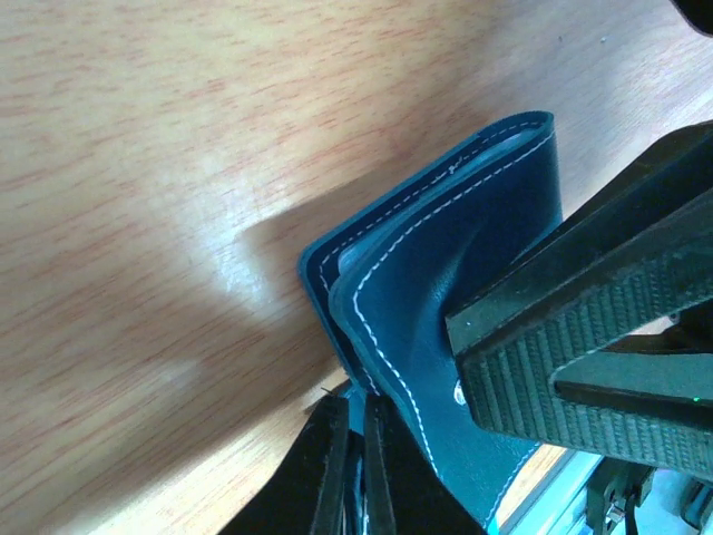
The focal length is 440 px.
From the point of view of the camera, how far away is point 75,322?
0.069 meters

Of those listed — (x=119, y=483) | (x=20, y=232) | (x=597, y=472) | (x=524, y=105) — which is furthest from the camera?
(x=597, y=472)

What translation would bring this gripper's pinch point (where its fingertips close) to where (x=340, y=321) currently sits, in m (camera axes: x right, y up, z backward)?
(-0.003, 0.022, 0.006)

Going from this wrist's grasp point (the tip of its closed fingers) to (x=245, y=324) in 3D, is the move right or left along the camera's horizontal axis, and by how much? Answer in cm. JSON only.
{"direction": "left", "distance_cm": 2.2}

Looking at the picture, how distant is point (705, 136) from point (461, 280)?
0.197ft

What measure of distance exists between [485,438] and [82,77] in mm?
122

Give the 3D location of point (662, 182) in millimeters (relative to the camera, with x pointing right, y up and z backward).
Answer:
(68, 18, -94)

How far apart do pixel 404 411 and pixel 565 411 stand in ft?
0.116

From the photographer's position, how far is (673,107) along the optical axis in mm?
181

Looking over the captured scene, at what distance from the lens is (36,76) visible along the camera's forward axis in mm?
58

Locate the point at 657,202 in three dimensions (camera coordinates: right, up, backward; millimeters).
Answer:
(67, 14, -95)

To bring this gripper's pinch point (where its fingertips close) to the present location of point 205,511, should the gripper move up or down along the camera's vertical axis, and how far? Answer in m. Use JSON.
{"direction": "down", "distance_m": 0.021}

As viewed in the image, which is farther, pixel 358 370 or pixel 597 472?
pixel 597 472

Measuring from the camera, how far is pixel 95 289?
7.0 cm

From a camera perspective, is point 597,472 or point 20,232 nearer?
point 20,232

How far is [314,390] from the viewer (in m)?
0.105

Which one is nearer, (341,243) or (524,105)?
(341,243)

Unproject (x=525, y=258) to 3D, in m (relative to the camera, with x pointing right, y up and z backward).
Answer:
(0.040, 0.001, -0.102)

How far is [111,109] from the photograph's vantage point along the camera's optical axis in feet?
0.209

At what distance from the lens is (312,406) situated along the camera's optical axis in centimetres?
10.7

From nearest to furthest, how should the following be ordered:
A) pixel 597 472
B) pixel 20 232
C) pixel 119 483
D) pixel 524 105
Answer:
pixel 20 232 < pixel 119 483 < pixel 524 105 < pixel 597 472

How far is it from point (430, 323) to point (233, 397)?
0.152ft

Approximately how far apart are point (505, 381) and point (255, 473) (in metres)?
0.063

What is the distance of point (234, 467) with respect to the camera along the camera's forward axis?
0.321 feet

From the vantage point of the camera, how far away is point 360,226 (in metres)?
0.095

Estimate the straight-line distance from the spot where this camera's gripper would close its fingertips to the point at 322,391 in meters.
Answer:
0.015

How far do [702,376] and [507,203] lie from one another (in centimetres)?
6.0
